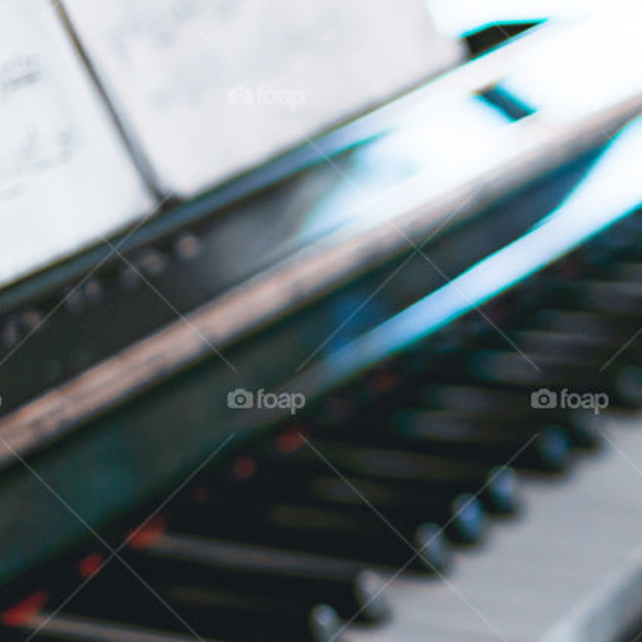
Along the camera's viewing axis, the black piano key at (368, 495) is 80 cm out.
